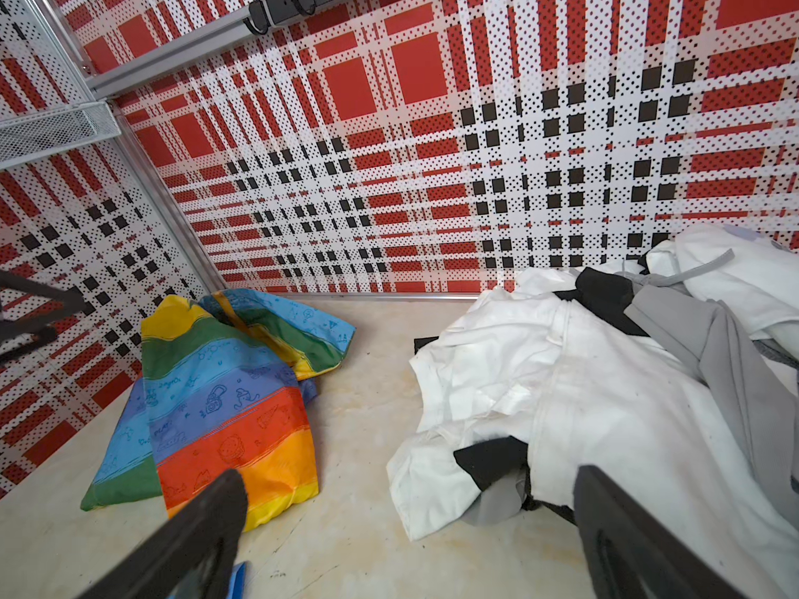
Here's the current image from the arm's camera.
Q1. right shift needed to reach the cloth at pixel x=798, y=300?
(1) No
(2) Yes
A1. 2

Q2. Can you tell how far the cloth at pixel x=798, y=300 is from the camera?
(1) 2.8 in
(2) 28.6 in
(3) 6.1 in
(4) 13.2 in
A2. 4

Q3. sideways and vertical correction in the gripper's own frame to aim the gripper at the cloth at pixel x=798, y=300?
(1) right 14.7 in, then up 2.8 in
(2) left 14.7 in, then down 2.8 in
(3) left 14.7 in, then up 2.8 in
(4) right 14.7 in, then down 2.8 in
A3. 4

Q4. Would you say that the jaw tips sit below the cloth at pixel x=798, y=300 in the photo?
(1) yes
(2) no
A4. 1

